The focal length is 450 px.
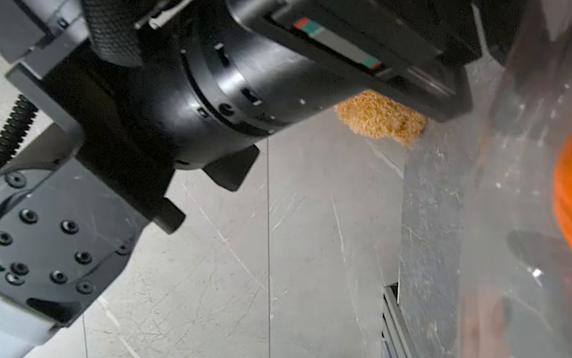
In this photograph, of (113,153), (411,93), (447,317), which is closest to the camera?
(411,93)

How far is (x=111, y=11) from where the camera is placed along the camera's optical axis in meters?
0.15

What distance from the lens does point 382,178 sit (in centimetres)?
61.5

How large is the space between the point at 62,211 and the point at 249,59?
8.6 centimetres

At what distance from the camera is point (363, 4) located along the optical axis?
94 millimetres

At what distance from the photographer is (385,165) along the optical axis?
0.61 m

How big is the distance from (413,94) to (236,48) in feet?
0.19

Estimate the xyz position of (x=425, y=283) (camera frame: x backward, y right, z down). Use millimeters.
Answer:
(-455, 147, 102)

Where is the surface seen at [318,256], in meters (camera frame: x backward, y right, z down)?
(-0.650, 0.052, 0.101)

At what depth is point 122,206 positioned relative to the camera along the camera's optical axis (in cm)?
17.1

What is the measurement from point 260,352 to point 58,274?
548mm

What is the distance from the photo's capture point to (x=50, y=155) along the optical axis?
0.17 meters

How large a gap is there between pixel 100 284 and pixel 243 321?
0.51m

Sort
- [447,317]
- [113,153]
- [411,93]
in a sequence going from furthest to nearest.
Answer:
[447,317] > [113,153] > [411,93]

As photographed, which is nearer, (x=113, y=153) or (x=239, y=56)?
(x=239, y=56)

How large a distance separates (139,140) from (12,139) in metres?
0.05

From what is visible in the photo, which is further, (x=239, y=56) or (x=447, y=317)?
(x=447, y=317)

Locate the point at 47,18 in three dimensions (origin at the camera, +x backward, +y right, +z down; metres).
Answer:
(-0.146, -0.069, -0.045)

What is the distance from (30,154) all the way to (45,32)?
0.05m

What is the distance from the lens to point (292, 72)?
0.14m

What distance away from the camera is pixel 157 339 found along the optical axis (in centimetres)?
69.3

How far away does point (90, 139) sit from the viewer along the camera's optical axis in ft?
0.55
